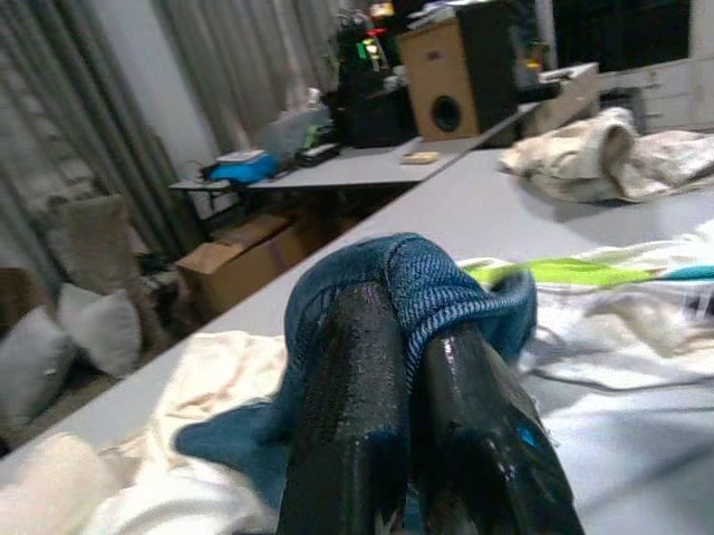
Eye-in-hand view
Guess how far the point at 440,18 is from the lens. Answer in centimetres.
Answer:
121 centimetres
which one closer to camera, the point at 587,254 or the point at 306,328?
Answer:
The point at 306,328
Range to the point at 542,220? Answer in centimetres.
Answer:
74 centimetres
how far between the point at 442,515 and the point at 587,254
Answer in centimetres.
Answer:
59 centimetres
Does the point at 666,275 appear deeper in the image than the point at 441,347? Yes or no?
Answer:
Yes
How far does the point at 442,515 lie from the point of view of this shot? Answer in centimetres.
Answer:
6 centimetres
